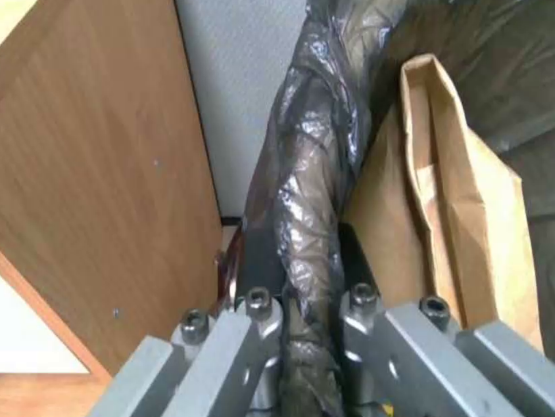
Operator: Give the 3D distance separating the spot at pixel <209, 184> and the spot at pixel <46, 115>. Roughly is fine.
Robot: Roughly 37 centimetres
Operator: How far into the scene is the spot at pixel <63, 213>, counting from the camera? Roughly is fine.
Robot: Roughly 21 centimetres
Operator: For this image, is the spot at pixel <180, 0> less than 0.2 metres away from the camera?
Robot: No
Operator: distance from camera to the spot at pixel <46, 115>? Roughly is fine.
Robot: Roughly 20 centimetres
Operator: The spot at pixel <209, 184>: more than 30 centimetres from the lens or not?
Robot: Yes
